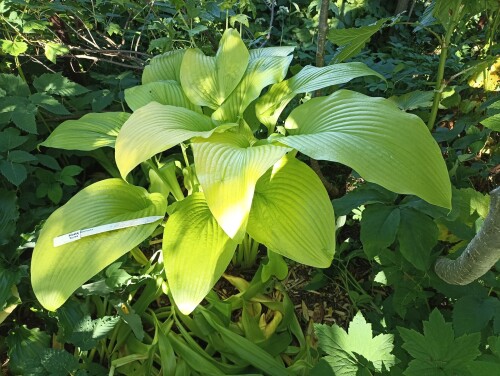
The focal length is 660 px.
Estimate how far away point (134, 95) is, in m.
1.31
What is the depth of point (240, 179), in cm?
95.3
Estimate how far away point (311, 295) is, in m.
1.37
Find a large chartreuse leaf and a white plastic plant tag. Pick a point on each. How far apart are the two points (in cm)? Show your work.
Large chartreuse leaf: pixel (372, 142), depth ≈ 98.6 cm
White plastic plant tag: pixel (103, 229), depth ≈ 107.8 cm
Offset in the image plane ≈ 44.4 cm
Depth offset = 107.8 − 98.6 = 9.2 cm
Straight-line distance = √(offset in the image plane² + depth offset²) = √(44.4² + 9.2²) = 45.3 cm
